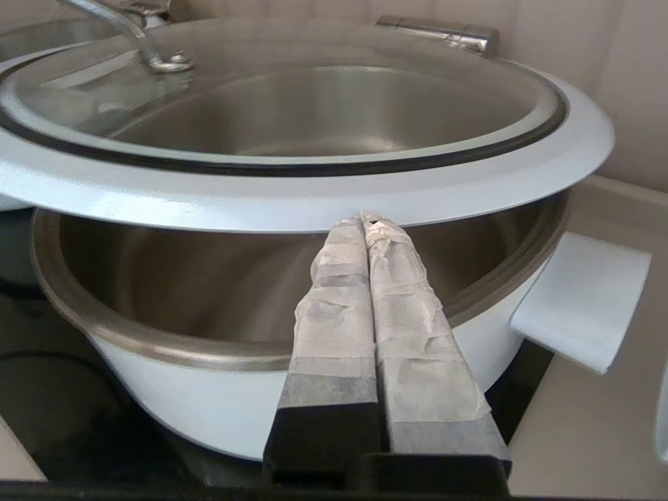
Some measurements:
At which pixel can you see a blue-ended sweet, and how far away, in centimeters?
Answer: This image doesn't seem to have a blue-ended sweet in it.
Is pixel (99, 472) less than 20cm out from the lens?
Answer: no
